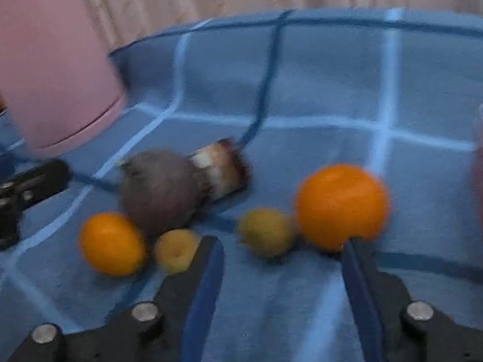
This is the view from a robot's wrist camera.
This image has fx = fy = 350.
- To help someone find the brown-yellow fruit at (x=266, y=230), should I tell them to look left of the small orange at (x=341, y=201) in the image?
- yes
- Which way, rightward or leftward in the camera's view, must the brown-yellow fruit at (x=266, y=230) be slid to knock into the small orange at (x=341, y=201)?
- rightward
